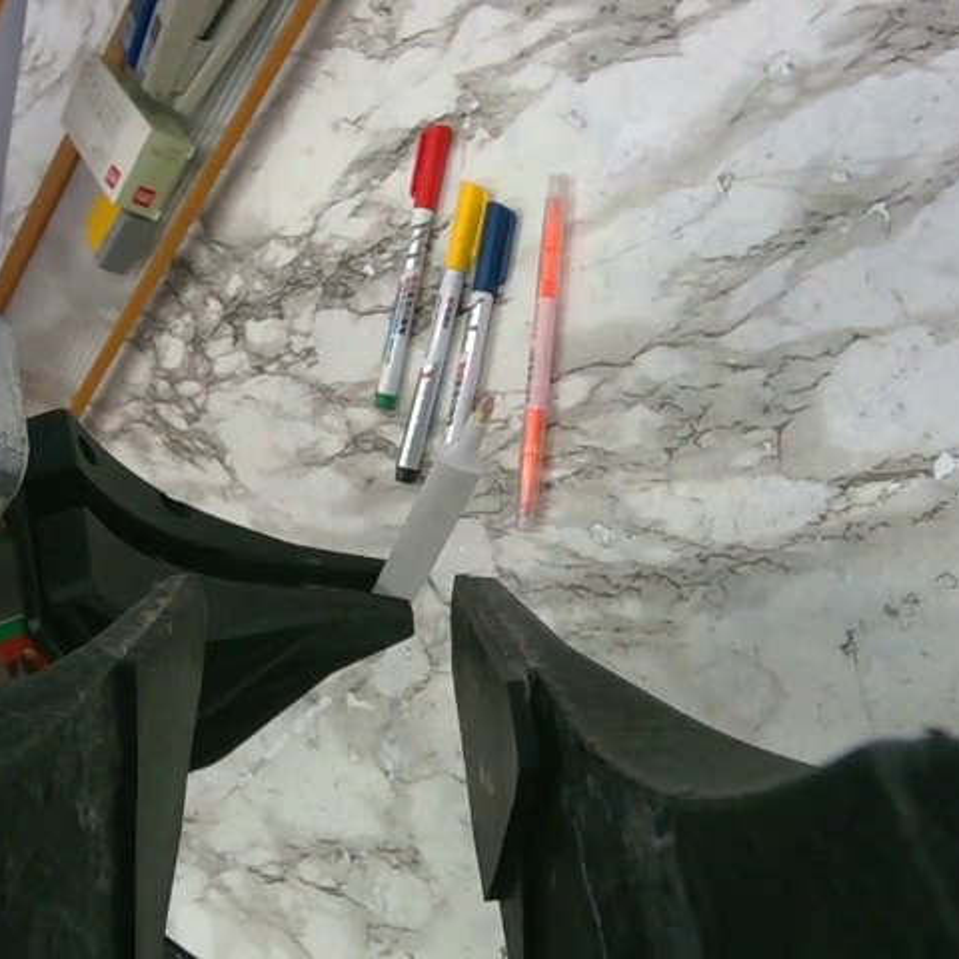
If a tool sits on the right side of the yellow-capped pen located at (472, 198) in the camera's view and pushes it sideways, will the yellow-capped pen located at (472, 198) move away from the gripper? No.
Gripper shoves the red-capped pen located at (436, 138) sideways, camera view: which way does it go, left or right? Right.
